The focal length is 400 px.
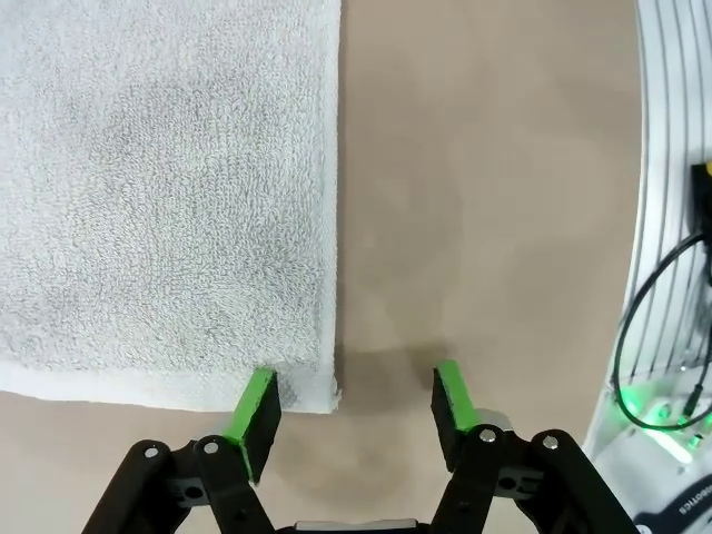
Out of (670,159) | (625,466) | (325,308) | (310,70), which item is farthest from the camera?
(625,466)

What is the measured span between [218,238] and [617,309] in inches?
6.65

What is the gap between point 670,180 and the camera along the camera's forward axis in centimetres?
28.4

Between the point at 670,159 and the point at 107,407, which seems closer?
the point at 107,407

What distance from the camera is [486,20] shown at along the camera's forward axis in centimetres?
11.7

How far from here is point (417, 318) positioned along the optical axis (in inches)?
5.80

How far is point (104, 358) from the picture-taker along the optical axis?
143mm

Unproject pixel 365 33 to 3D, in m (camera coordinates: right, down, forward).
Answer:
(0.003, -0.079, 0.117)

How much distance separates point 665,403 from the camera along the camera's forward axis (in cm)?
33.2

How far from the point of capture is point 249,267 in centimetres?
13.7

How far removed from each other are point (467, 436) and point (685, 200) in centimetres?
36.3

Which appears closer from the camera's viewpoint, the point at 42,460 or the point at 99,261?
the point at 99,261

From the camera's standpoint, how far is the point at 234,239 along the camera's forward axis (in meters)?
0.13

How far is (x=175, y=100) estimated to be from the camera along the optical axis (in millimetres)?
118

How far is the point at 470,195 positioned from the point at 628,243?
7.9cm

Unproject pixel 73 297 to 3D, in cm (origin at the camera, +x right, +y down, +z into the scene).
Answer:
(-11.3, 0.9, 13.4)

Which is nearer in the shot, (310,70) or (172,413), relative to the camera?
(310,70)

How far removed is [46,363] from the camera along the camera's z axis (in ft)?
0.46

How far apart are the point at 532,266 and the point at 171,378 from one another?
0.487 ft

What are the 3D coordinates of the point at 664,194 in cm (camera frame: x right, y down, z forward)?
(28.3, -7.4, 28.7)

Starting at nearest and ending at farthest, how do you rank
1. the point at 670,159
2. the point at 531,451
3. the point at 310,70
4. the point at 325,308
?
the point at 531,451, the point at 310,70, the point at 325,308, the point at 670,159

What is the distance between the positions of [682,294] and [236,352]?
418 mm

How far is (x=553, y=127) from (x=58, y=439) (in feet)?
0.87
